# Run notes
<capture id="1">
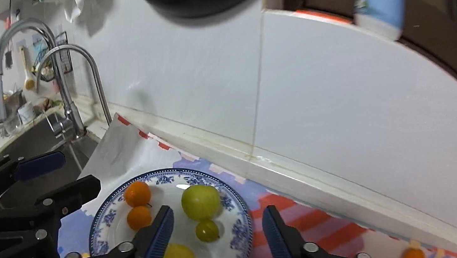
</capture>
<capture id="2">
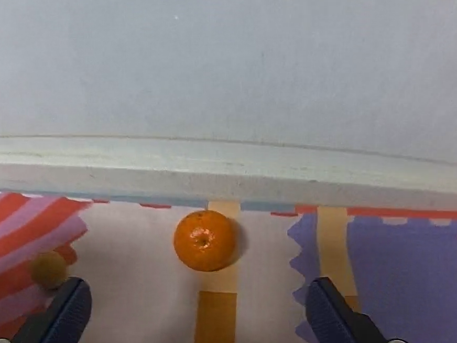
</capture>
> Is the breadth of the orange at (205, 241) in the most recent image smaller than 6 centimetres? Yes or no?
yes
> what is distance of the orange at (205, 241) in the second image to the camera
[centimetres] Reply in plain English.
20.7 centimetres.
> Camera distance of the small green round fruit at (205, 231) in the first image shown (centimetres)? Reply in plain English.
Approximately 21.5 centimetres.
